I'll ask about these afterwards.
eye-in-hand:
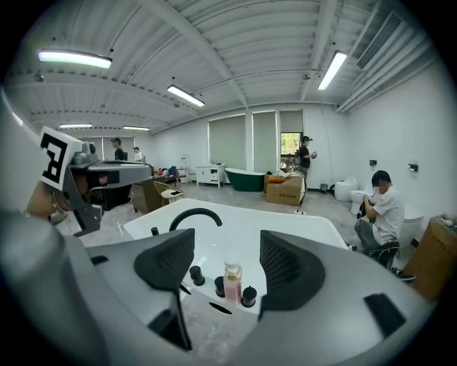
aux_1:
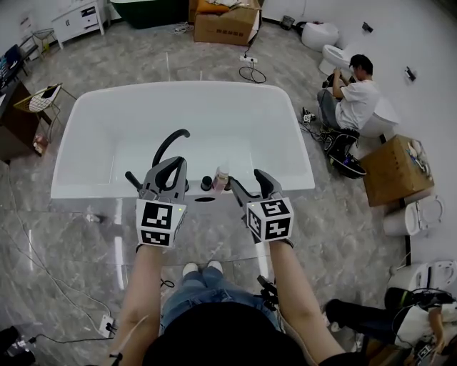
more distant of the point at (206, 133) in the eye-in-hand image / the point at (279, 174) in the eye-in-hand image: the point at (206, 133) in the eye-in-hand image
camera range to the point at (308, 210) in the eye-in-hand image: 5.8 ft
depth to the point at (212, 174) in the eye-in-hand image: 11.8 ft
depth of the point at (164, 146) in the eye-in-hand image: 16.4 ft
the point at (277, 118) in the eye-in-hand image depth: 9.4 ft
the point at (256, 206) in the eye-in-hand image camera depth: 7.1 ft
